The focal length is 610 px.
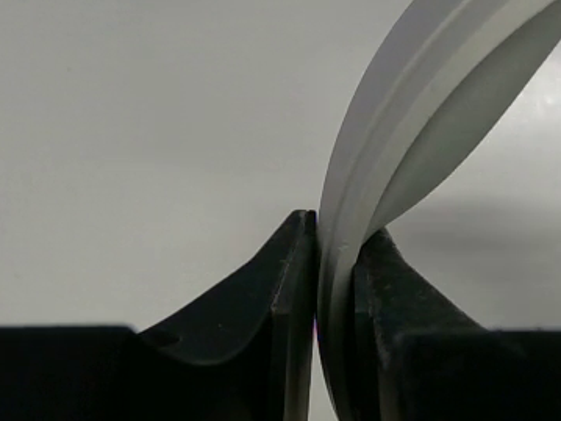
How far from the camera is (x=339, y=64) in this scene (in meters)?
0.363

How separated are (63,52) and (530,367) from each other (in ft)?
1.333

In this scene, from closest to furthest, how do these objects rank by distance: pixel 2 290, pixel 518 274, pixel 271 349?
pixel 271 349 < pixel 518 274 < pixel 2 290

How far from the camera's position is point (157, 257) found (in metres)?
0.379

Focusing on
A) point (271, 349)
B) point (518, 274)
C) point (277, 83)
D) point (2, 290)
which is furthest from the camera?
point (2, 290)

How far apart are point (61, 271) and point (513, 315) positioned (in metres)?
0.267

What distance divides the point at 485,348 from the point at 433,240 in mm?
326

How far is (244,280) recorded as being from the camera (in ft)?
0.329

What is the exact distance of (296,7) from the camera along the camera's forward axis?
36.9 cm

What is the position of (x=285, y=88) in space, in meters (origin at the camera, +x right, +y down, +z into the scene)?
(0.003, -0.074, 0.368)

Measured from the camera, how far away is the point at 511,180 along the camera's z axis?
0.342m

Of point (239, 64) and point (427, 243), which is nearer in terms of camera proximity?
point (427, 243)

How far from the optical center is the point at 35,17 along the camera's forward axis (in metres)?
0.399

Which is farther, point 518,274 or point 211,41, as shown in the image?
point 211,41

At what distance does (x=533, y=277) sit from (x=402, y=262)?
0.265m

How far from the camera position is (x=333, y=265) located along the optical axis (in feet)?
0.375

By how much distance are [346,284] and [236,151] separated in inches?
10.45

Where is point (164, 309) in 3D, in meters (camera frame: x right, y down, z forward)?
(-0.067, 0.057, 0.377)

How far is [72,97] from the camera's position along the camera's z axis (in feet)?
1.286

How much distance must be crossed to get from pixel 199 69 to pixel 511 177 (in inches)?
7.84

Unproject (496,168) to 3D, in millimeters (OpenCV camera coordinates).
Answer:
(126, -24, 344)

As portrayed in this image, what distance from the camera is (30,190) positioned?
0.394 meters

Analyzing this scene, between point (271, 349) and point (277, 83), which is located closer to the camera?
point (271, 349)
